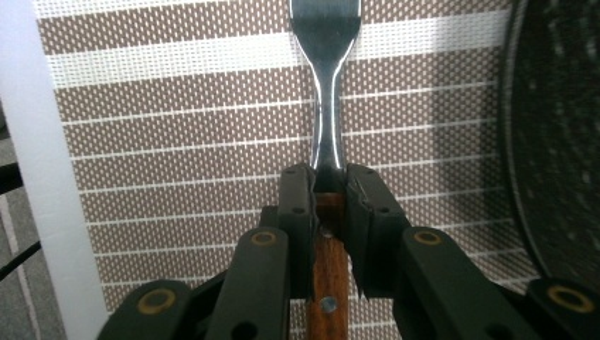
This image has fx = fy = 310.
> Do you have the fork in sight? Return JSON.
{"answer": true}
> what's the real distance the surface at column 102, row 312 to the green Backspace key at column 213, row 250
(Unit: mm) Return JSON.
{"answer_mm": null}
